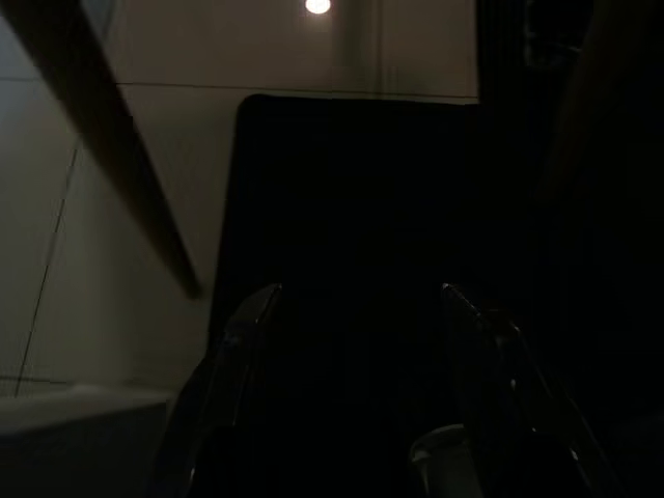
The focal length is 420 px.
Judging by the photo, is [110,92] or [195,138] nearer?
[110,92]

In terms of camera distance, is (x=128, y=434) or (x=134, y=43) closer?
(x=128, y=434)

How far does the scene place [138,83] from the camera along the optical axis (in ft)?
3.001

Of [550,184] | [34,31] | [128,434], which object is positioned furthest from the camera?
[550,184]

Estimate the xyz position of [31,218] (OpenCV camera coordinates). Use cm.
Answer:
(-61.5, -6.4, 83.6)

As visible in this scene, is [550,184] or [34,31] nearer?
[34,31]

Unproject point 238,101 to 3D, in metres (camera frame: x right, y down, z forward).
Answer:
(-0.203, -0.322, 0.892)

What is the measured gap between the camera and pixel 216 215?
827 mm

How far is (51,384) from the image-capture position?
0.738 meters

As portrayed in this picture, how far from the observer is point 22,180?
2.819 ft

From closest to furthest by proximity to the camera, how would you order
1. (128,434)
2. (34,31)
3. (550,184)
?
(34,31) < (128,434) < (550,184)

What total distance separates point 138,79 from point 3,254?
18.22 inches

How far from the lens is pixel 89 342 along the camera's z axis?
0.760 metres

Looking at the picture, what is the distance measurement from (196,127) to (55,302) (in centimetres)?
44.7

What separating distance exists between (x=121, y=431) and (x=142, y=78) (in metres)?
0.757

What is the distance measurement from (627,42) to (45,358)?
3.313ft

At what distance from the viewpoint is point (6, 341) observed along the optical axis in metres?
0.764

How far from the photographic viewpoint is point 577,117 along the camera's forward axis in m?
0.580

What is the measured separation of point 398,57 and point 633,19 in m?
0.530

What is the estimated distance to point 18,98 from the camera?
0.915 metres

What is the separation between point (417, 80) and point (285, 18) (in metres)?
0.343

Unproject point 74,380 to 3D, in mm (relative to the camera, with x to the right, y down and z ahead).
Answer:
(-467, 237, 740)

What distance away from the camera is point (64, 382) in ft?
2.426
